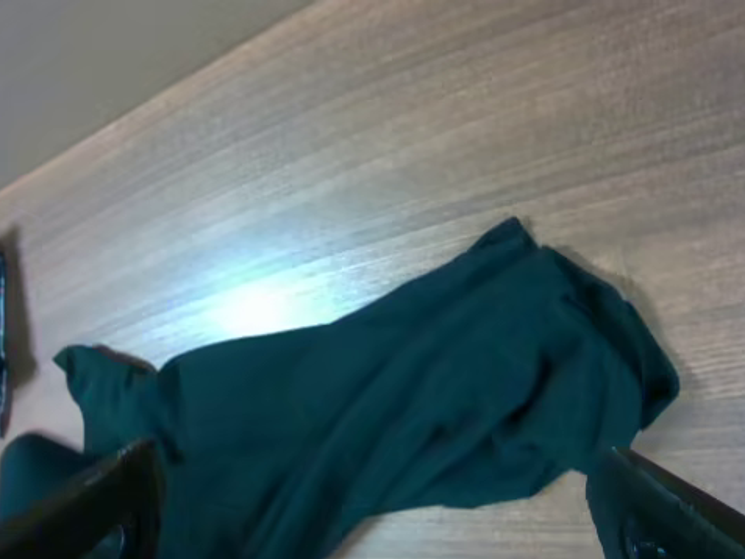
Along the gripper's axis, how far is the dark green garment seen at (428, 403) ahead of the jaws? Answer: about 21 cm
Give the lateral move that would center the gripper on the dark green garment seen at (428, 403). Answer: right by 3 cm
